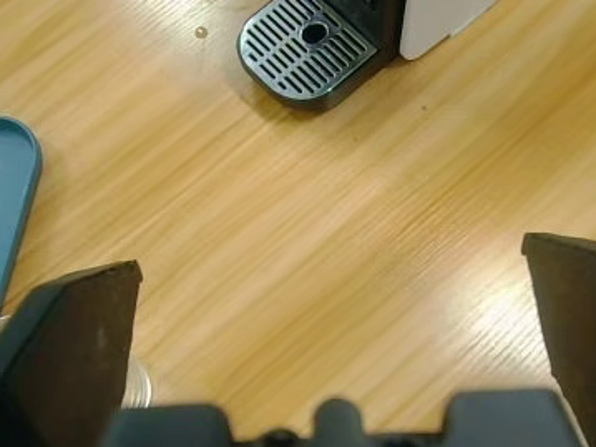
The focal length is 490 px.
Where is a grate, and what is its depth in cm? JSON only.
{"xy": [301, 49], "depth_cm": 34.4}
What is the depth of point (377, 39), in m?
0.337
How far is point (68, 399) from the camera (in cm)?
8.9
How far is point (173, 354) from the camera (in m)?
0.319
